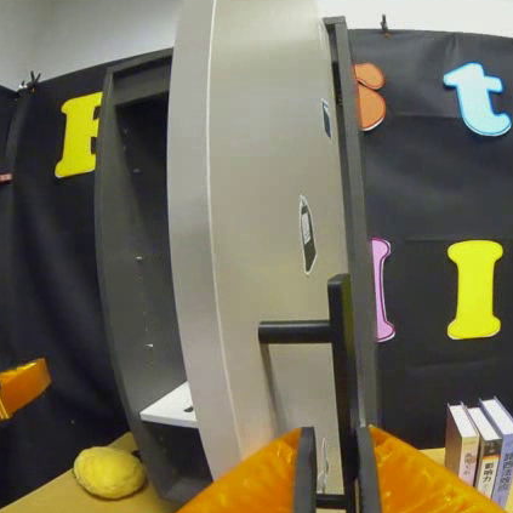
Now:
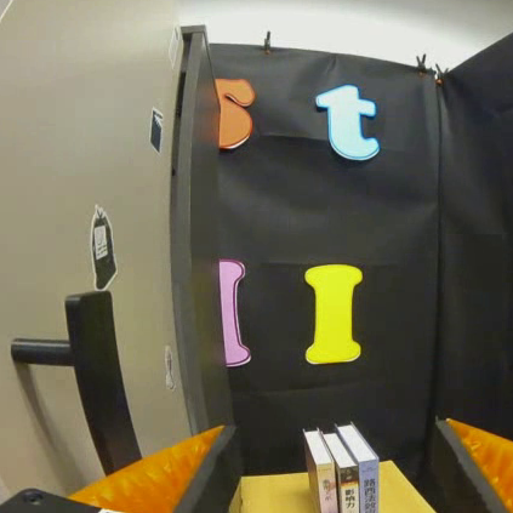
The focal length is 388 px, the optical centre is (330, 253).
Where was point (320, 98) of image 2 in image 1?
[448, 77]
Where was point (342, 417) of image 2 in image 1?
[487, 392]
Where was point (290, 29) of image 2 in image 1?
[401, 11]
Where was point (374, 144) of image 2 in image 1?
[505, 120]
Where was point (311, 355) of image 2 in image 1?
[452, 331]
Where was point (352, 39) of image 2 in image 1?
[464, 17]
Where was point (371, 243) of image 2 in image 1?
[510, 218]
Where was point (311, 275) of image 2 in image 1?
[453, 252]
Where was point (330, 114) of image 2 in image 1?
[459, 92]
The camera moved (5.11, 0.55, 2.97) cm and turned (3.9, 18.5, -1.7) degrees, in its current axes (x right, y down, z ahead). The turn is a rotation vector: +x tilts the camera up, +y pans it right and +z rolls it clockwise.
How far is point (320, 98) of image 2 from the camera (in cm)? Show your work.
In image 1: (448, 77)
Lens distortion: too large to triangulate
Depth by eye ≈ 109.3 cm
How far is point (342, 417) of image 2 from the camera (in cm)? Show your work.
In image 1: (487, 392)
Lens distortion: too large to triangulate
Depth by eye ≈ 102.9 cm
